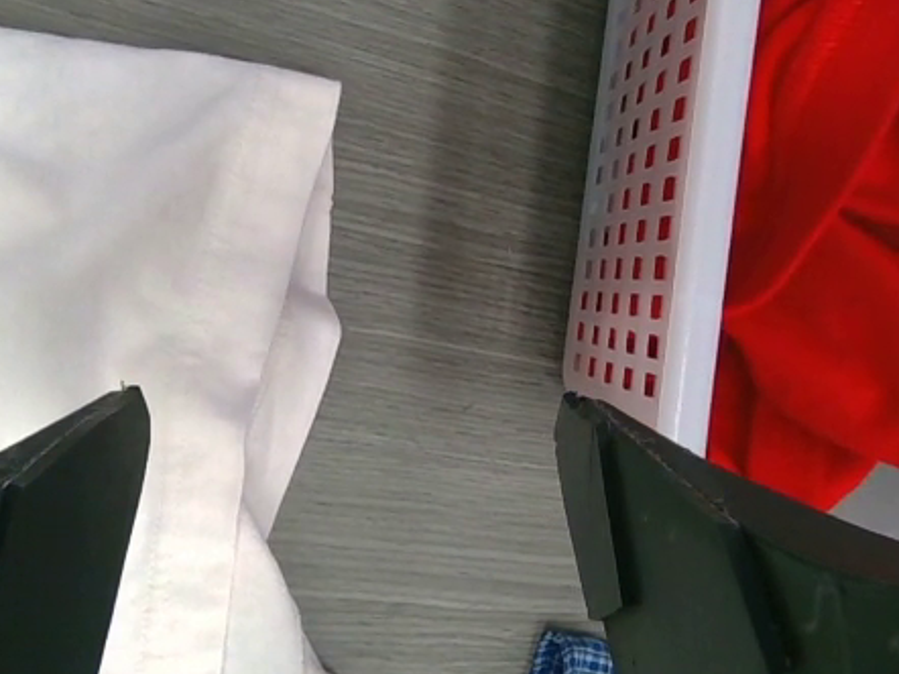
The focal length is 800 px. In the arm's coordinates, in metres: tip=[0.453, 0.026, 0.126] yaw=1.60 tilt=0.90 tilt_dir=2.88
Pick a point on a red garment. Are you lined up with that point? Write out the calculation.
Red garment: pixel (869, 312)
Where the gripper would land if lowered vertically: (248, 370)
Error right in the picture ≈ 0.138 m
Error up in the picture ≈ 0.020 m
Picture right, in the arm's axes = (cos(yaw), sin(yaw)) = (cos(1.60), sin(1.60)) = (-0.029, 1.000)
Picture up, in the arm's axes = (-sin(yaw), cos(yaw)) = (-1.000, -0.029)
Move = error right × picture right + error up × picture up = 0.138 × (-0.029, 1.000) + 0.020 × (-1.000, -0.029) = (-0.024, 0.137) m
New position = tip + move = (0.453, 0.026) + (-0.024, 0.137) = (0.429, 0.163) m
Length of the move = √((-0.024)² + 0.137²) = 0.139 m
Lined up (within 0.02 m)? 0.139 ≥ 0.02, so no
